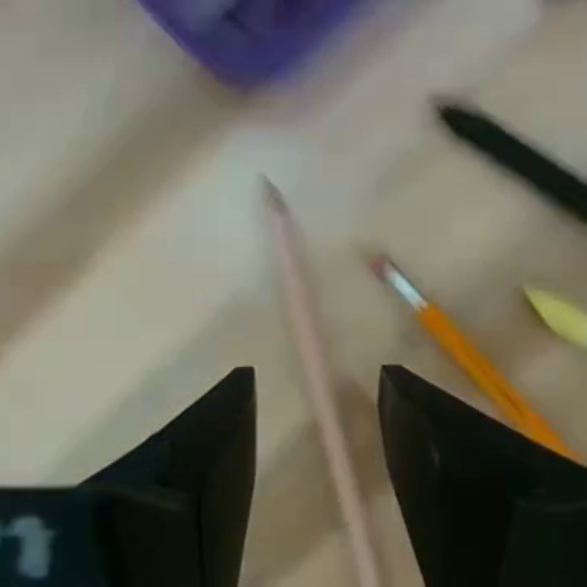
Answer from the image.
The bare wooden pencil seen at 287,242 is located 85 millimeters from the end effector's fingertips.
